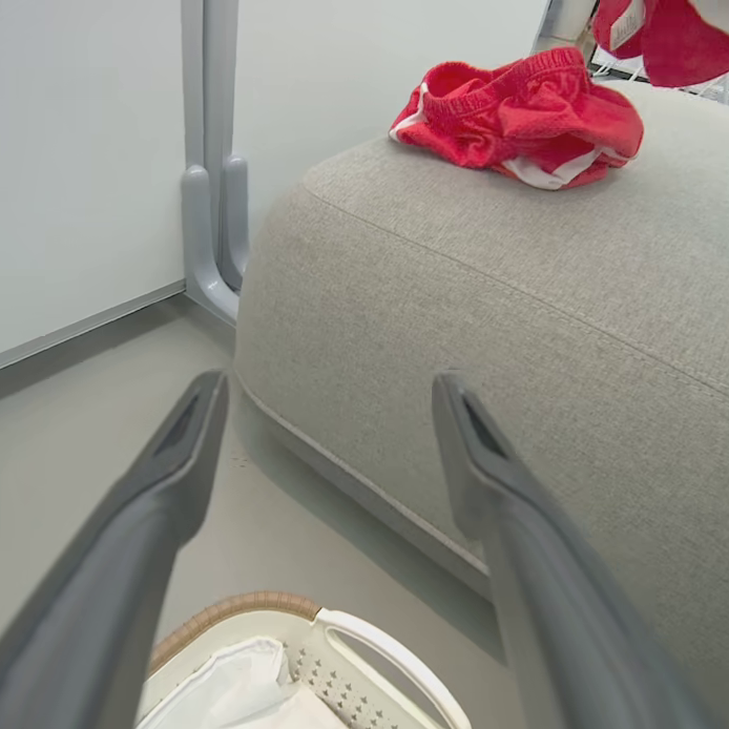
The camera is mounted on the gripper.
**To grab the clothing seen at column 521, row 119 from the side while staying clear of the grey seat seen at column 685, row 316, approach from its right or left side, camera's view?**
left

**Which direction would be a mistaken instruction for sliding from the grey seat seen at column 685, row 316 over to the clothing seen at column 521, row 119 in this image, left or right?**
right

